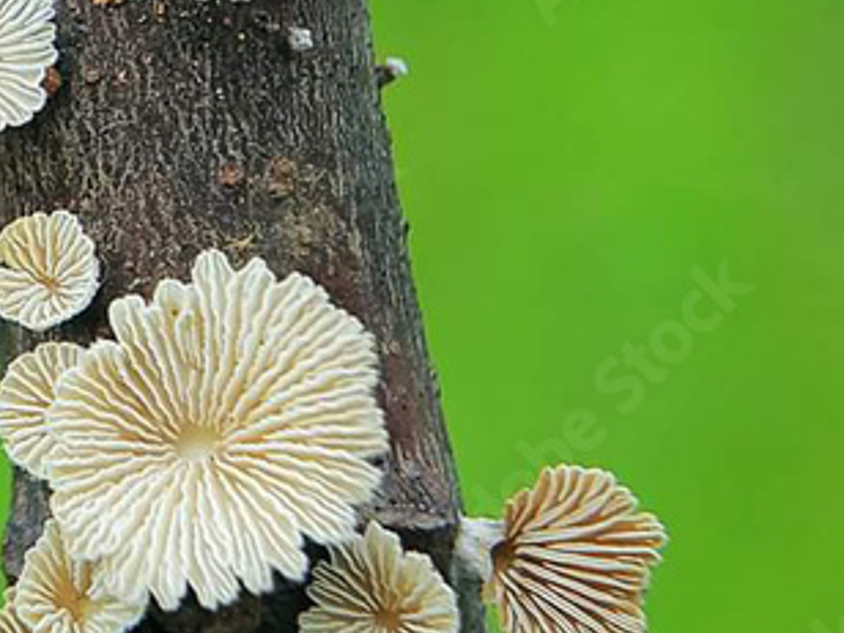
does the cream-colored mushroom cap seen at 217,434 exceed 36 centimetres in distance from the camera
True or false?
false
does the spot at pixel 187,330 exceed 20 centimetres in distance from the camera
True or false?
false
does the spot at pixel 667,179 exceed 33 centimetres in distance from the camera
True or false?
false
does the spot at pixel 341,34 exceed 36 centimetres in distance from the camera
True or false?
false
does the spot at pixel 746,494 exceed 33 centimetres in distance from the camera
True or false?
false
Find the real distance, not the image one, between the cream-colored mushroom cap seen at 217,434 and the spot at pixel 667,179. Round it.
7 centimetres
